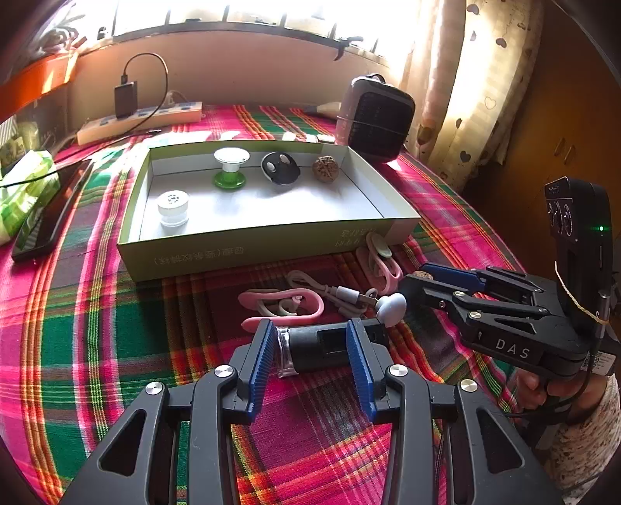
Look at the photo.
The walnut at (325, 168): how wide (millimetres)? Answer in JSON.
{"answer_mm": 31}
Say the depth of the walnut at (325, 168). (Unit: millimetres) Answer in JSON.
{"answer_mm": 250}
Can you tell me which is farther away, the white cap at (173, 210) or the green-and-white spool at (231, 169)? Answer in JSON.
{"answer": "green-and-white spool"}
